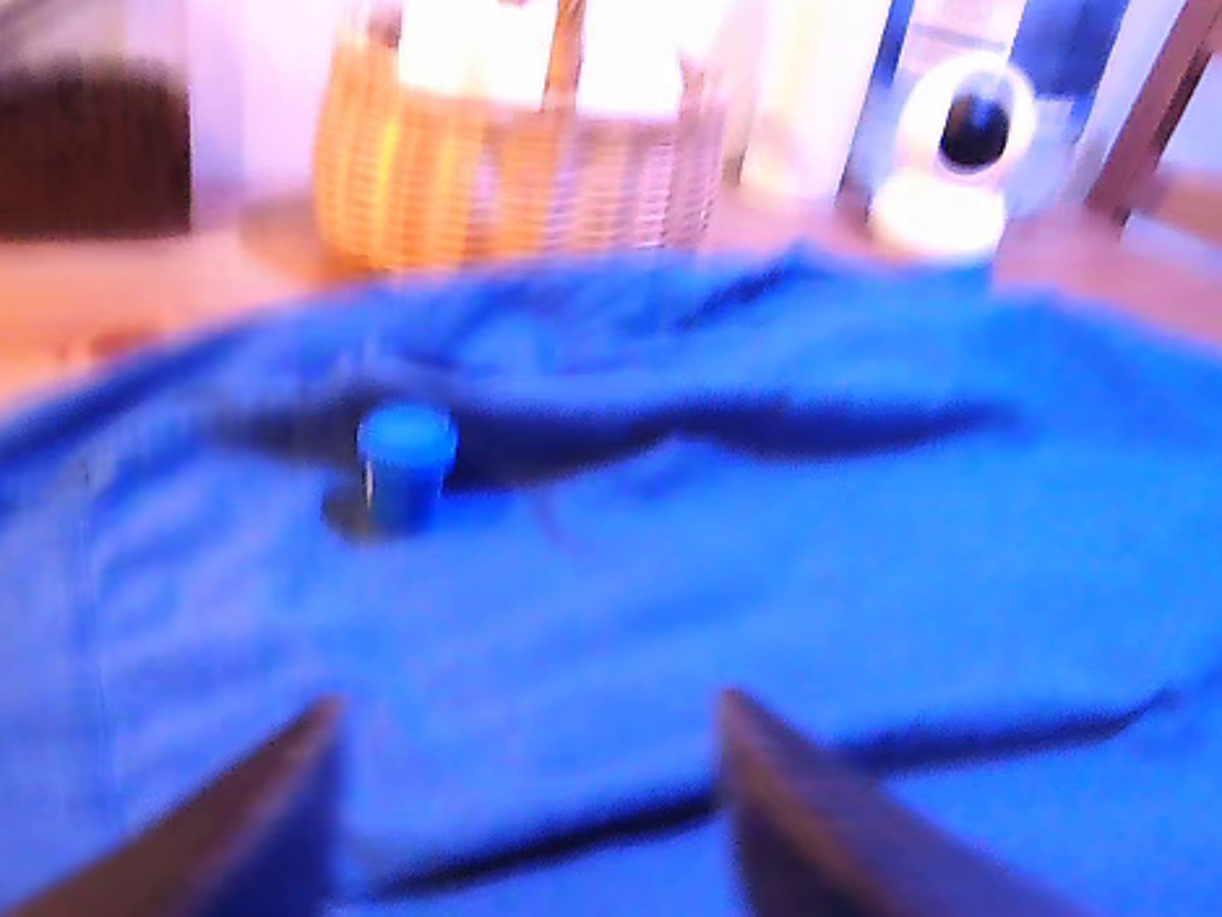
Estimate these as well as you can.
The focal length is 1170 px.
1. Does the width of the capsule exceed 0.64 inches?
Yes.
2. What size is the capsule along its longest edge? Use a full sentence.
The true length of the capsule, not its pixel size, is 1.9 inches.
